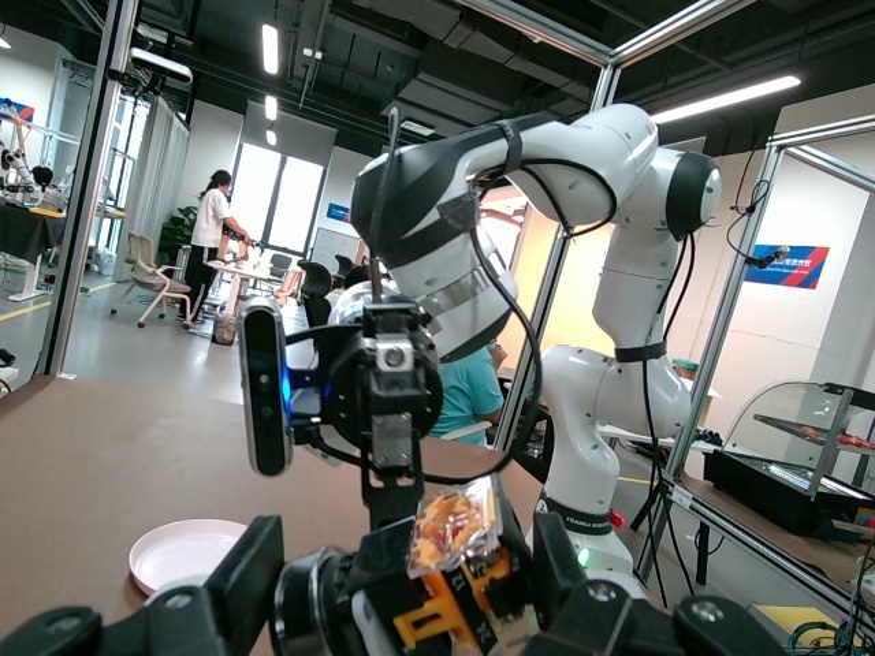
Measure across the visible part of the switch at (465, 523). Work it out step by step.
Real span ≈ 2.4 cm
Edge pixels: (411, 544), (497, 512)
Span in pixels = √((497 - 411)² + (544 - 512)²) = 92 px
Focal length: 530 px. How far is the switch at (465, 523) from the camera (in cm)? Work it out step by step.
Depth = focal length · real span / span in pixels = 530 · 2.4 / 92 = 13.8 cm
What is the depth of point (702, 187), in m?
0.608
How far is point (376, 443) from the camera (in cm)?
32.8
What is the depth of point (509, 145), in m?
0.496
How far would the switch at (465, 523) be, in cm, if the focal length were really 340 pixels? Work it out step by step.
Depth = focal length · real span / span in pixels = 340 · 2.4 / 92 = 8.9 cm
